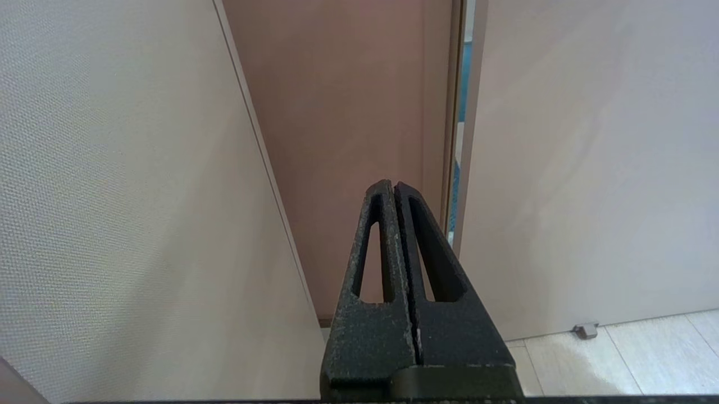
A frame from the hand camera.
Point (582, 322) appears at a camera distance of 85.9 centimetres.
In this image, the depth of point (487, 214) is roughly 60.8 centimetres.
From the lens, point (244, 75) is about 50.8 centimetres away.
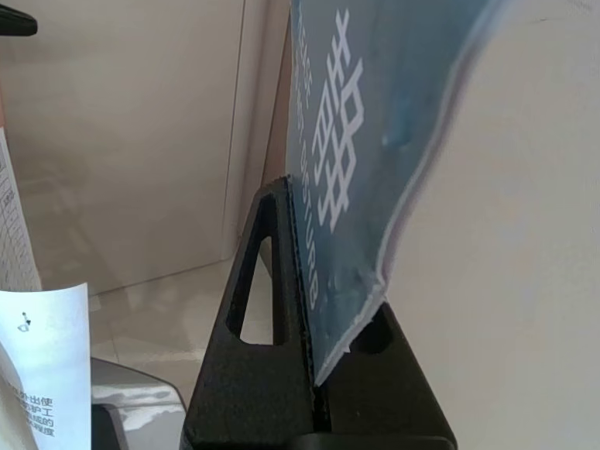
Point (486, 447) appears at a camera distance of 57.8 centimetres.
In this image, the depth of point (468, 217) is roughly 49.0 centimetres.
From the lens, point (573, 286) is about 42.0 centimetres away.
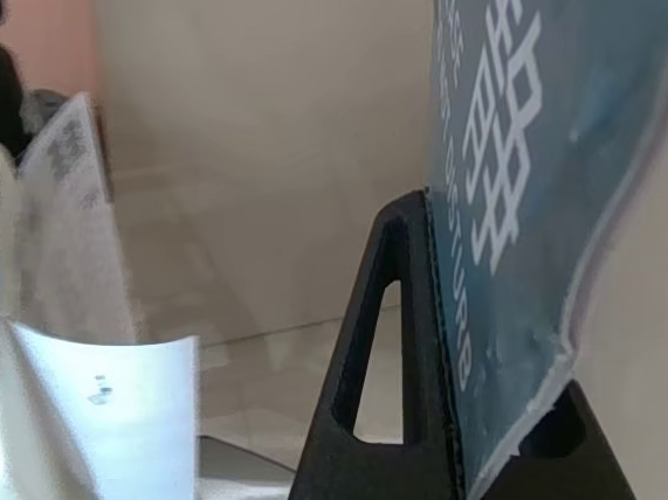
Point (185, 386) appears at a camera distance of 23.7 centimetres.
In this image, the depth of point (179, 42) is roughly 78.6 centimetres.
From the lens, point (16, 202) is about 27.5 centimetres away.
